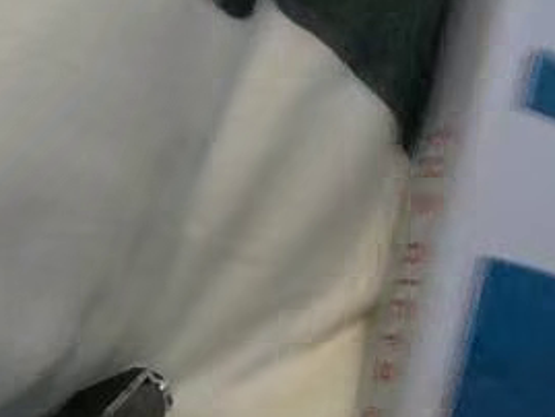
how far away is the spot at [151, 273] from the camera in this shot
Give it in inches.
about 4.0 inches
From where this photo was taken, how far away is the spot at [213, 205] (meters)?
about 0.106 meters
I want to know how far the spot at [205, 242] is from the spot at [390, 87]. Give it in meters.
about 0.033 meters
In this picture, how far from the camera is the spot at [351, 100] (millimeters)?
about 114 millimeters
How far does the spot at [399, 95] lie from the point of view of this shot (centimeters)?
about 11.7 centimeters
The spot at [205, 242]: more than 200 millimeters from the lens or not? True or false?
false
